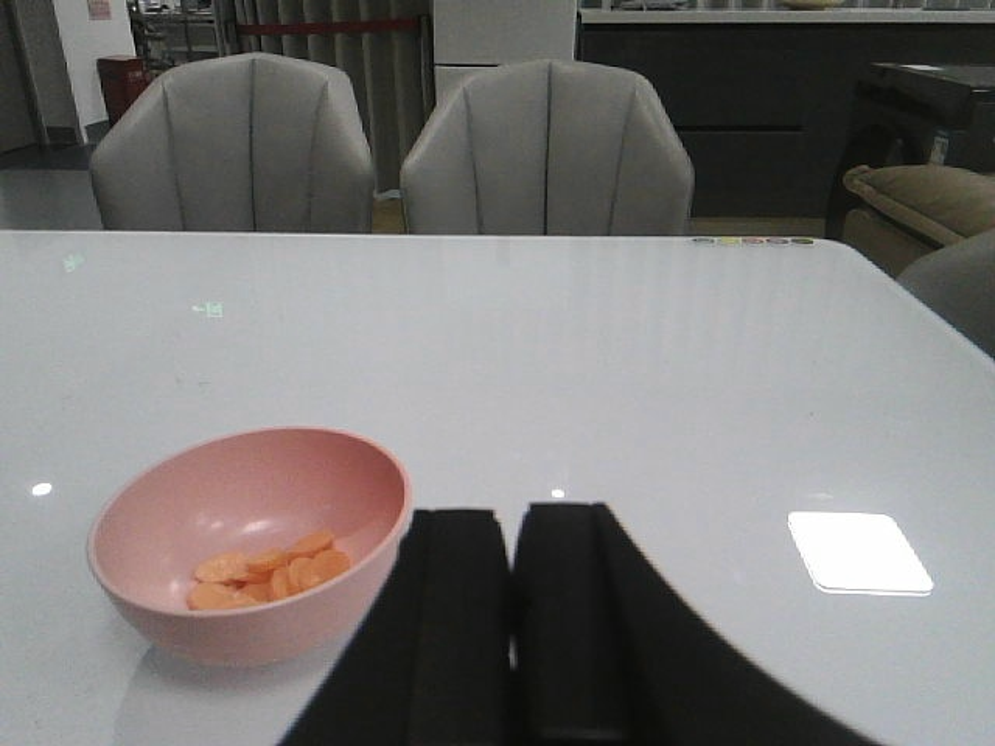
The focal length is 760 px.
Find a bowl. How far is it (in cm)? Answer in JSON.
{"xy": [251, 493], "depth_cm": 38.8}
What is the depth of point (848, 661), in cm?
33.5
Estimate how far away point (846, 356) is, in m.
0.61
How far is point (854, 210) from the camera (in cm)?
160.1
